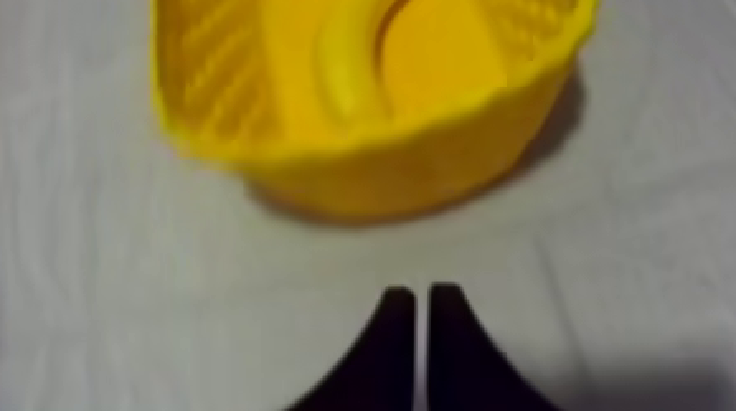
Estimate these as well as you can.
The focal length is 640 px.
**For this image, determine the depth of the point at (728, 200).**
0.289 m

**How far does the camera sit from the yellow basket @ (367, 177)?**
0.243 m

**how far between the point at (55, 22) and the yellow basket @ (367, 177)**
0.318 m

**Compute the depth of the point at (586, 71) in camera coordinates.**
0.332 m

**How far is the point at (55, 22) from where the picture was taken?**
0.421 m

**How far is the point at (700, 317) from me, looking through this camera?**
0.269 m

